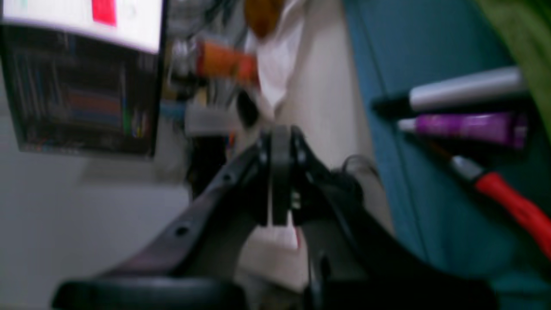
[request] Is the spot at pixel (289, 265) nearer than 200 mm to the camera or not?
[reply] no
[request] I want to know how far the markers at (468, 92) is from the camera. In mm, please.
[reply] About 165 mm from the camera.
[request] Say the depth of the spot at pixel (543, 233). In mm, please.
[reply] The spot at pixel (543, 233) sits about 128 mm away.
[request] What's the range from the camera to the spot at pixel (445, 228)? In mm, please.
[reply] Approximately 186 mm.
